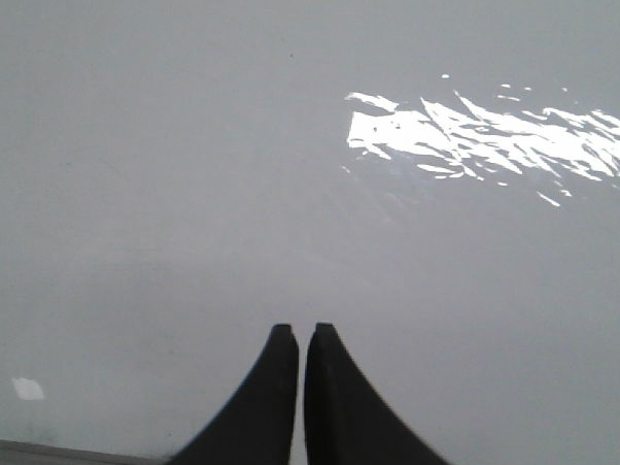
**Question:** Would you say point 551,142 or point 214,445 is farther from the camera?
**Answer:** point 551,142

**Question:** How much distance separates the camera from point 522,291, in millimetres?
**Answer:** about 205 millimetres

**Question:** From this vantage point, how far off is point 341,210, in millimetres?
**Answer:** about 211 millimetres

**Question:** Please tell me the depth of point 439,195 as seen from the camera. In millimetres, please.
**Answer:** about 214 millimetres

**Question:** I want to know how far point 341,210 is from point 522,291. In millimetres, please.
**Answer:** about 79 millimetres

